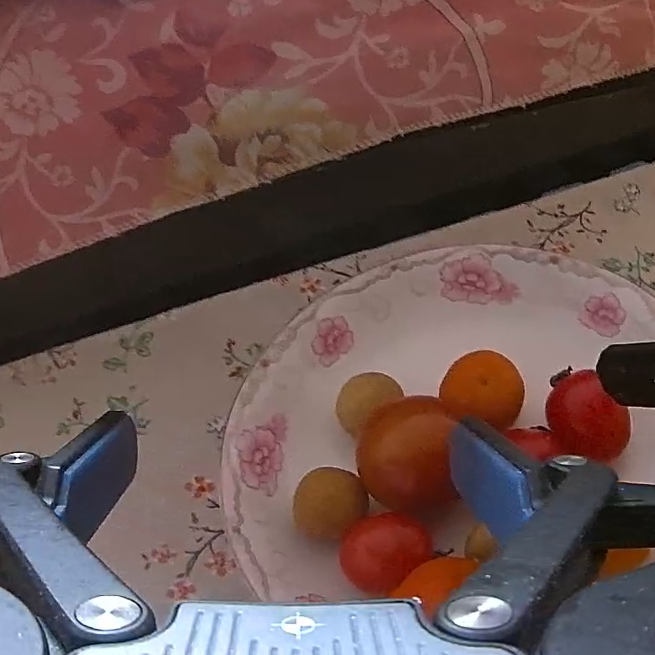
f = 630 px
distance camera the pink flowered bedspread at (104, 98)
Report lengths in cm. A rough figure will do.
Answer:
About 26 centimetres.
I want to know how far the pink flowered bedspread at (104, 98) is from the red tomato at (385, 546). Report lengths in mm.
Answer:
The distance is about 215 millimetres.
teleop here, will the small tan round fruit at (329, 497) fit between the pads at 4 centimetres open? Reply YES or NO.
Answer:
YES
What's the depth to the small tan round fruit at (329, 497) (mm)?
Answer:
Looks like 197 millimetres.
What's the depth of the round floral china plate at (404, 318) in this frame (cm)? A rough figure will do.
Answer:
The round floral china plate at (404, 318) sits about 27 centimetres away.
